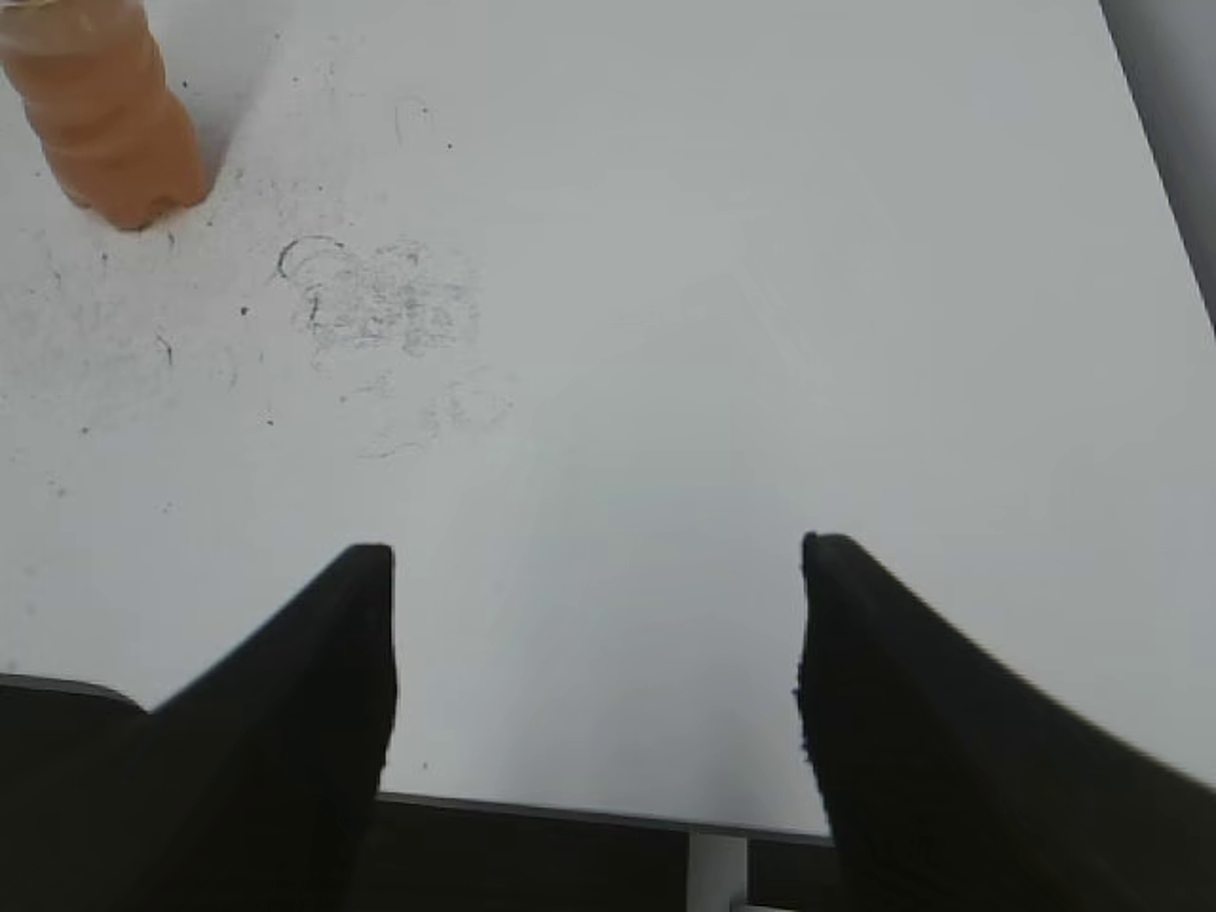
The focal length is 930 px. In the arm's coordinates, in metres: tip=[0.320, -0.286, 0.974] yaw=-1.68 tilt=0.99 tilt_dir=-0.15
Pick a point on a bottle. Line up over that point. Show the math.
Bottle: at (82, 61)
Going straight down, the gripper lands at: (561, 849)
Error right in the picture ≈ -0.173 m
Error up in the picture ≈ 0.247 m
Picture right, in the arm's axes = (cos(yaw), sin(yaw)) = (cos(-1.68), sin(-1.68)) = (-0.109, -0.994)
Picture up, in the arm's axes = (-sin(yaw), cos(yaw)) = (0.994, -0.109)
Move = error right × picture right + error up × picture up = -0.173 × (-0.109, -0.994) + 0.247 × (0.994, -0.109) = (0.264, 0.145) m
Target = tip + move = (0.320, -0.286) + (0.264, 0.145) = (0.584, -0.141) m
Length of the move = √(0.264² + 0.145²) = 0.301 m
Already lined up (within 0.02 m)? 0.301 ≥ 0.02, so no
